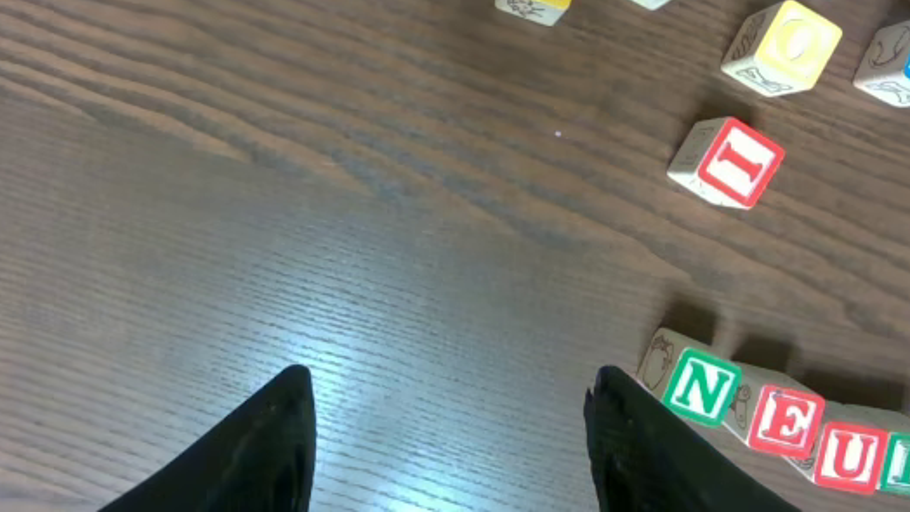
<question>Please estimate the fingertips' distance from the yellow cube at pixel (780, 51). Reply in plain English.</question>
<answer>The distance separating the yellow cube at pixel (780, 51) from the fingertips is 226 mm.</answer>
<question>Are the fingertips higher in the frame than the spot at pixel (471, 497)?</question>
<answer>Yes.</answer>
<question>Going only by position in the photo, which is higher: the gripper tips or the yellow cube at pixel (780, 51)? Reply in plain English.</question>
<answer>In the photo, the yellow cube at pixel (780, 51) appears higher than the gripper tips.</answer>
